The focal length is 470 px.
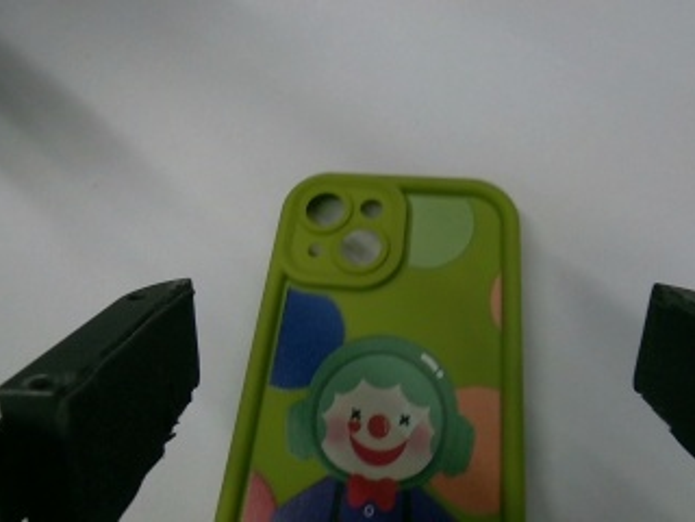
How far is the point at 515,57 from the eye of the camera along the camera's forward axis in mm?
182

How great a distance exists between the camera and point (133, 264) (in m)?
0.168

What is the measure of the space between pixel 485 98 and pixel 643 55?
6.3 centimetres

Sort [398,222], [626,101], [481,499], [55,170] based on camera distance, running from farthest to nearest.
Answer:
[55,170], [626,101], [398,222], [481,499]

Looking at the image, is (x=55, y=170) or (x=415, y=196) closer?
(x=415, y=196)

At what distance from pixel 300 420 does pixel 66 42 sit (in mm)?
213

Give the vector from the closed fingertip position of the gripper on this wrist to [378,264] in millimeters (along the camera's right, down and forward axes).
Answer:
(-5, -5, 28)

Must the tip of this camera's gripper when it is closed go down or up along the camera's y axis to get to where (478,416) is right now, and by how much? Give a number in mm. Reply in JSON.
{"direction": "down", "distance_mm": 33}

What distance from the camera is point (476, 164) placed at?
16.4 cm

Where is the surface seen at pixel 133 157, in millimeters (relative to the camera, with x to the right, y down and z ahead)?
(-84, -41, 189)

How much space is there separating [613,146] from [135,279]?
171mm

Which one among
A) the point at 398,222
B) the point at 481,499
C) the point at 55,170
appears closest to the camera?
the point at 481,499

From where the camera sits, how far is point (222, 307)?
0.510 feet

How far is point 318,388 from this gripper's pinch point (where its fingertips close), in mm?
39

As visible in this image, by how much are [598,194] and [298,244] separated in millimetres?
100

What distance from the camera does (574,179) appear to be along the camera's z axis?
156 mm

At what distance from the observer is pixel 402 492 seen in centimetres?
11.5

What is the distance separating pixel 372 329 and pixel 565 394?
5.7 cm

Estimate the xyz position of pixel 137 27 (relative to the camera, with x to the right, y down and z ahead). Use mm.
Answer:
(-97, -109, 223)

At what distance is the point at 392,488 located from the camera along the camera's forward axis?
11.5cm

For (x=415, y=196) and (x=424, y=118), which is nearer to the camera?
(x=415, y=196)

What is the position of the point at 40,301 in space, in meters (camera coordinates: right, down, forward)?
(-0.106, 0.014, 0.168)

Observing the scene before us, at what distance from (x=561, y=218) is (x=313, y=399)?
97 millimetres

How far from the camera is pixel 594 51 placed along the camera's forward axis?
0.178 metres

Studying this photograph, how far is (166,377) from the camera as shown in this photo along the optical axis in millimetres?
78

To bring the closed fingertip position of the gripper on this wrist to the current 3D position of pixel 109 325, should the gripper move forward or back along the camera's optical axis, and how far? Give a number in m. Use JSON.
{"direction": "back", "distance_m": 0.039}

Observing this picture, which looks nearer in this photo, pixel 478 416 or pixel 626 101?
pixel 478 416
